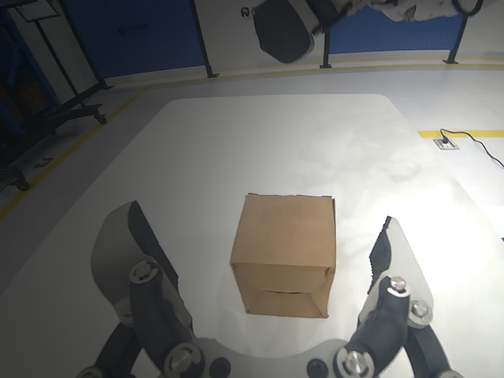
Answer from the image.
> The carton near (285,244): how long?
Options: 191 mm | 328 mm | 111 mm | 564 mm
111 mm
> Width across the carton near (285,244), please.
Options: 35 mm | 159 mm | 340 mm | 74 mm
74 mm
